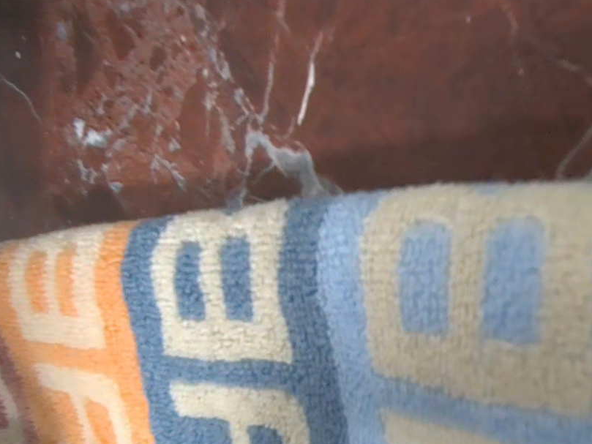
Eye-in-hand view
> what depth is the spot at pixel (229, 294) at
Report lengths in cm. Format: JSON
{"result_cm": 10.9}
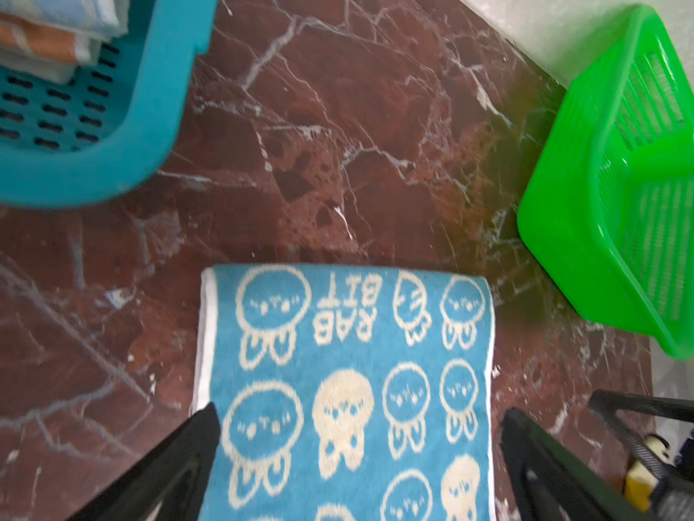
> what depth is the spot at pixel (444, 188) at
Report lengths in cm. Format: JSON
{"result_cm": 29.9}
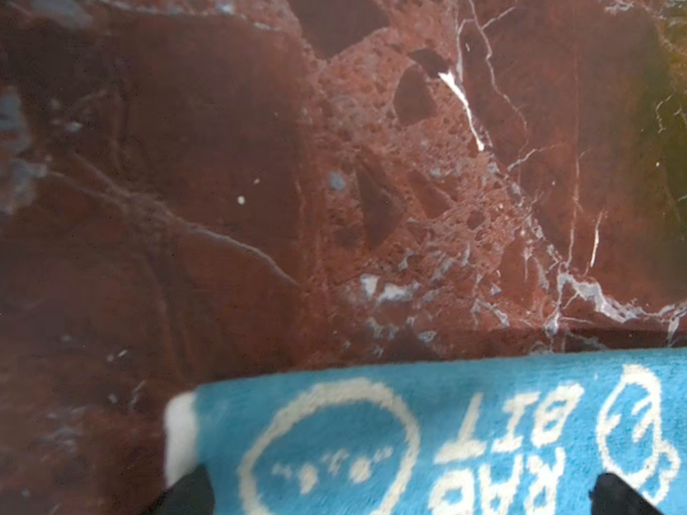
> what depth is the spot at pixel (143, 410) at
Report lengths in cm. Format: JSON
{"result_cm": 10.7}
